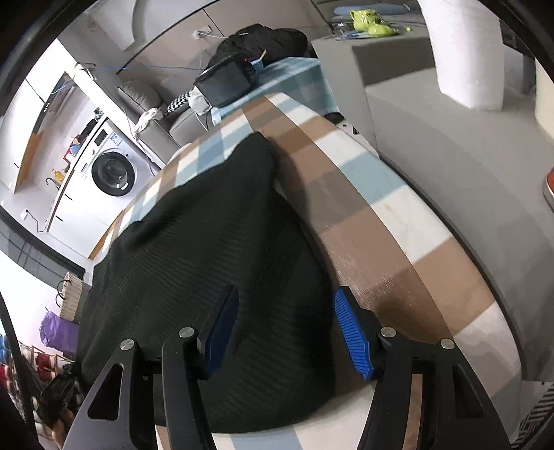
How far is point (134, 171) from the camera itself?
66.96 inches

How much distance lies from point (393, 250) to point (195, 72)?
2791mm

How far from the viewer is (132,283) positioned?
0.281m

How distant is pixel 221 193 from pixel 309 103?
2.905 feet

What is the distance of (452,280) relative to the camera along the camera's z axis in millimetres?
117

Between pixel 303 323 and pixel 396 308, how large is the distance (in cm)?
6.9

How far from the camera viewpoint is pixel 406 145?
185mm

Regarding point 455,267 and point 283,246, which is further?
point 283,246

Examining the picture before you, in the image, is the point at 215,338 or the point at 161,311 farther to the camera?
the point at 161,311

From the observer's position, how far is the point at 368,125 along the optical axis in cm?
58.7

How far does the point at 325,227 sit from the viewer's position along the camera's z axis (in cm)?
19.1

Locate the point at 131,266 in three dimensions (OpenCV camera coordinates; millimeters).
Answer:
(-274, 50, 305)

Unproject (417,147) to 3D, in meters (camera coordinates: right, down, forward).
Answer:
(0.136, -0.093, 0.168)

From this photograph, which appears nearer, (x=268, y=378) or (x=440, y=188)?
(x=268, y=378)

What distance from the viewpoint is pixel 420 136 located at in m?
0.152

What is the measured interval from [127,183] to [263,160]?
2232 mm

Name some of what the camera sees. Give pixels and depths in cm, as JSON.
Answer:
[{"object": "checked cloth", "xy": [398, 221], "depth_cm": 16.1}, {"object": "grey sofa", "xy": [450, 145], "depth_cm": 11.8}]

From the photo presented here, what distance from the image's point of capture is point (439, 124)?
0.405ft
